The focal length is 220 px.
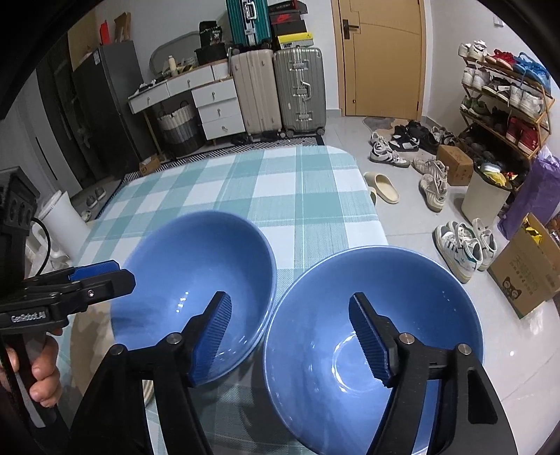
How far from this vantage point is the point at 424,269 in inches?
7.42

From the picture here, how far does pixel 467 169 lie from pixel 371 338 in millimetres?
1669

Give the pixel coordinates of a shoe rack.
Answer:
(504, 105)

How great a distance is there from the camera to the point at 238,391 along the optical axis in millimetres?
201

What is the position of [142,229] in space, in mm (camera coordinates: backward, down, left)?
(-386, -27, 319)

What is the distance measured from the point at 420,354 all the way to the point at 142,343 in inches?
9.93

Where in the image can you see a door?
[382, 56]

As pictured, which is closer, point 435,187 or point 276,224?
point 276,224

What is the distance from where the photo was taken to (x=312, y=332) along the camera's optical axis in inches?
7.87

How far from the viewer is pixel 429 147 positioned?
4.663ft

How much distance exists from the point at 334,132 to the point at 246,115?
0.839 metres

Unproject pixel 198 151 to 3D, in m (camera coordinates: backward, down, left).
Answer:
(-1.955, -0.943, 0.955)

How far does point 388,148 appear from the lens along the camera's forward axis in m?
1.394

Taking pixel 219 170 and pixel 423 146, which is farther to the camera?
pixel 423 146

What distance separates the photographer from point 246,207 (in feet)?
1.316

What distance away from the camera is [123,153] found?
5.816ft

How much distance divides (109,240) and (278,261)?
41.6cm

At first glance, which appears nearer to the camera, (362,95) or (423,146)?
(423,146)

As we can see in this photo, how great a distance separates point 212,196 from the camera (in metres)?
0.439
